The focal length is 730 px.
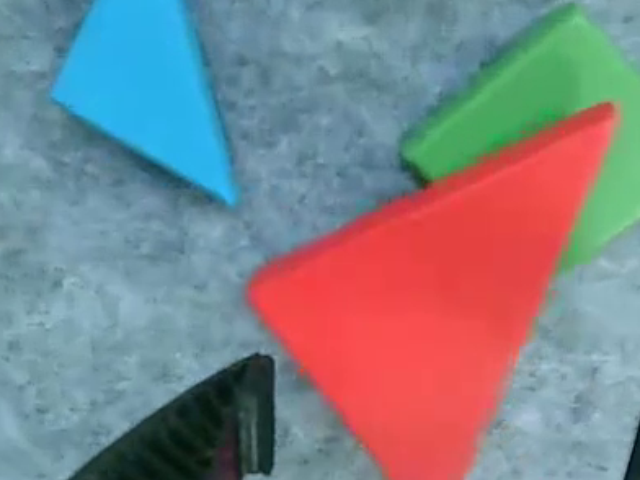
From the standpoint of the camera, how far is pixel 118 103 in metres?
0.118

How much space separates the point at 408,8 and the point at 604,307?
0.216 feet

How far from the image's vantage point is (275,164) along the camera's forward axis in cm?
13.0

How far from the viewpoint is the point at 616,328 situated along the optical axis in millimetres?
139

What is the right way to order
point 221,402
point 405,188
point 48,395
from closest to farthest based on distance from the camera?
point 221,402 → point 405,188 → point 48,395

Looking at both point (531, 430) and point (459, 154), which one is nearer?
point (459, 154)

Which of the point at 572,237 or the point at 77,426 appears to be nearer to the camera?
the point at 572,237

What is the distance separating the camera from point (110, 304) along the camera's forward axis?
0.467 feet

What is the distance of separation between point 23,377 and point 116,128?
0.061 m

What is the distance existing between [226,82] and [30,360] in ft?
0.228

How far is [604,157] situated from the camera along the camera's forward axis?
115mm

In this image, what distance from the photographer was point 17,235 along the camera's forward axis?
5.42 inches

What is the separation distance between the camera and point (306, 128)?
0.127 metres

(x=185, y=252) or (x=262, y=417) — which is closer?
(x=262, y=417)

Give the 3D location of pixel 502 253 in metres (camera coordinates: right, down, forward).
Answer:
(0.028, 0.002, 0.114)

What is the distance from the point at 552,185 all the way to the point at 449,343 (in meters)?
0.031

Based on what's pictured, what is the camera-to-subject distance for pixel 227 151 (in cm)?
12.8

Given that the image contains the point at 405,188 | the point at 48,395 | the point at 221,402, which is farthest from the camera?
the point at 48,395

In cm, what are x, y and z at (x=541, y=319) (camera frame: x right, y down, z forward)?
(4.2, 1.5, 13.9)

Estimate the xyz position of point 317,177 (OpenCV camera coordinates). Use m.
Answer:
(0.000, -0.011, 0.130)

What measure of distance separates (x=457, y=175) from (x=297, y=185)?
1.17 inches

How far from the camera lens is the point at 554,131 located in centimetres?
11.1

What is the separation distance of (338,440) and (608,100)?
0.084m
